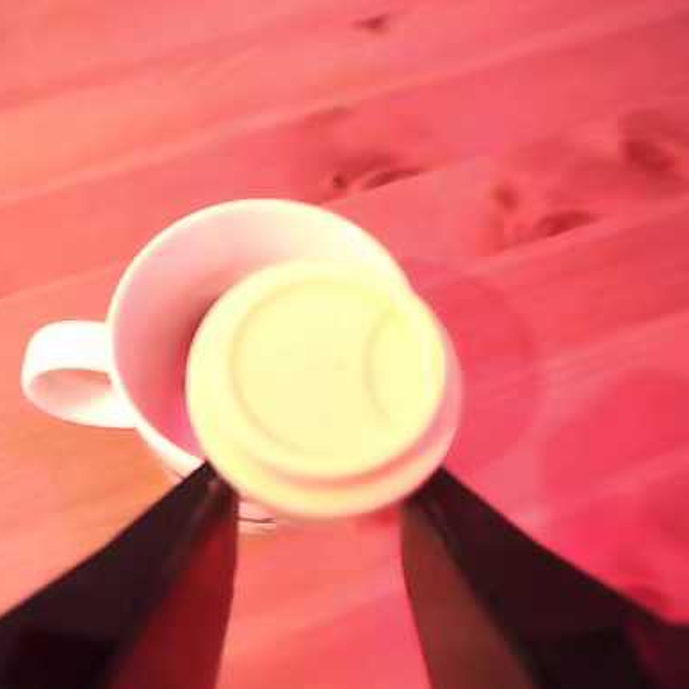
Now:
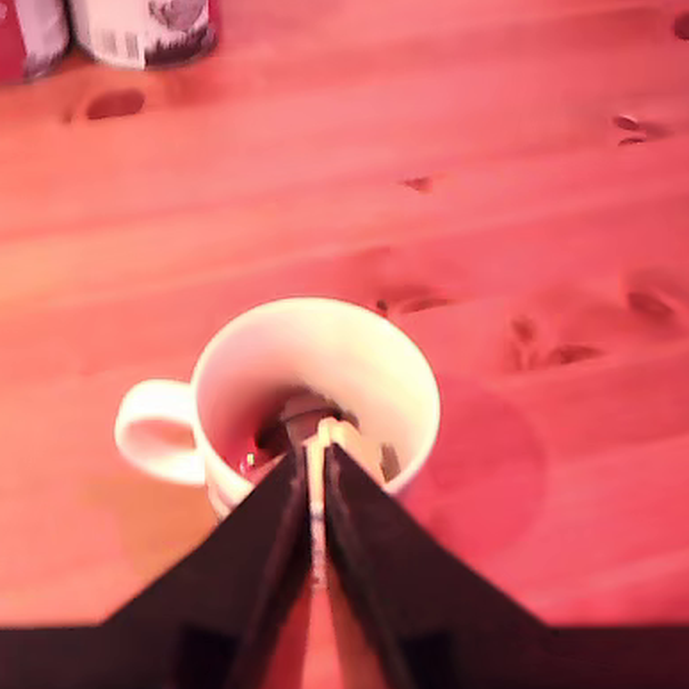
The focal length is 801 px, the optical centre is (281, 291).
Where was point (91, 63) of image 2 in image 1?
out of view
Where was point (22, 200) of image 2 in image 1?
out of view
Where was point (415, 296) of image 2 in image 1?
[379, 167]
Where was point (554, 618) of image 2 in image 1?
[555, 535]
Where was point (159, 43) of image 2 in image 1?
out of view
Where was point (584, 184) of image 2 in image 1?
[568, 11]
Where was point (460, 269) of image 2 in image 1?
[428, 129]
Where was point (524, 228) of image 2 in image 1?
[500, 72]
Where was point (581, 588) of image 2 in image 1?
[583, 497]
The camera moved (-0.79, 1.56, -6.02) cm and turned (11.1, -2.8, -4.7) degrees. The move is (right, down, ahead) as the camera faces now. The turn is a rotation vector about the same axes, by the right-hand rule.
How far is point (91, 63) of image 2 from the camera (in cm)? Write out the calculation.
Match in image 1: out of view, so can't triangulate
Estimated depth ≈ 52.9 cm
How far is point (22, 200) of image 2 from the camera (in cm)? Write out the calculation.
Match in image 1: out of view, so can't triangulate
Estimated depth ≈ 44.1 cm
